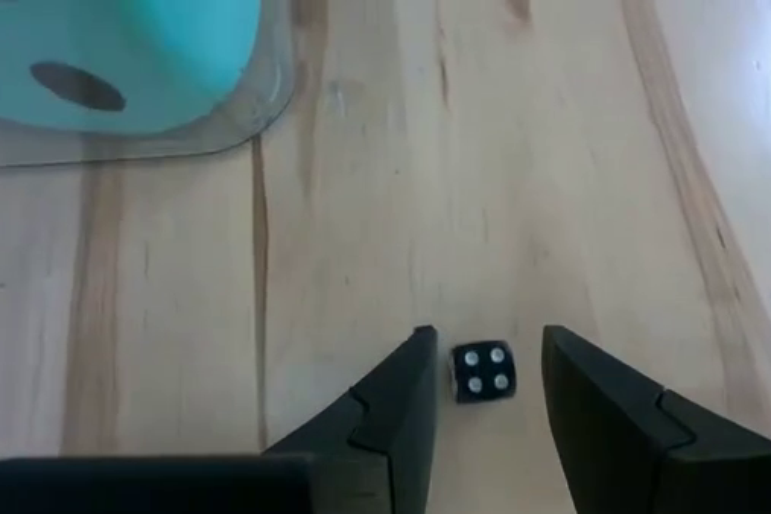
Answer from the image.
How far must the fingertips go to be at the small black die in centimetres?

~0.6 cm.

